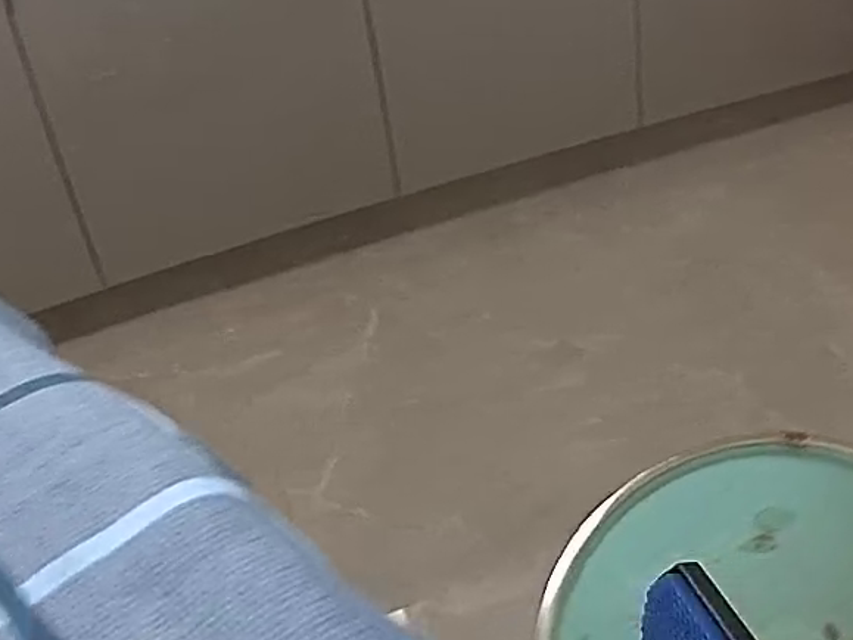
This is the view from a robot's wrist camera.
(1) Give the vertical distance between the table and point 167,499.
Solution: Approx. 0.000 m
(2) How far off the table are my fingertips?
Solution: Approx. 0.114 m
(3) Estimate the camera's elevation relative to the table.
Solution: Approx. 0.219 m
